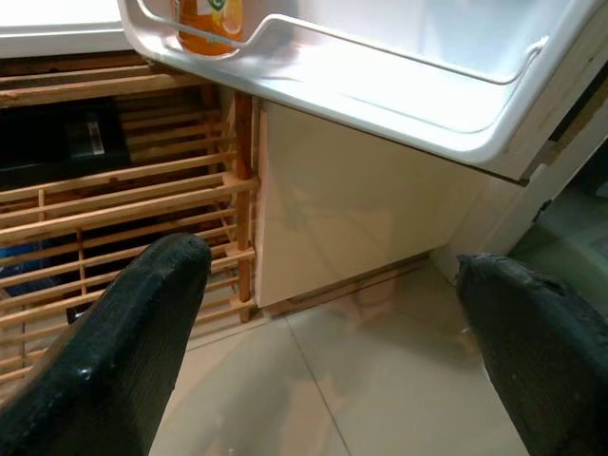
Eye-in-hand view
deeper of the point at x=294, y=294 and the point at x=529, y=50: The point at x=294, y=294
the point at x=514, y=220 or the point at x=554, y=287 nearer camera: The point at x=554, y=287
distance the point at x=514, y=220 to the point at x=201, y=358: 77.4 centimetres
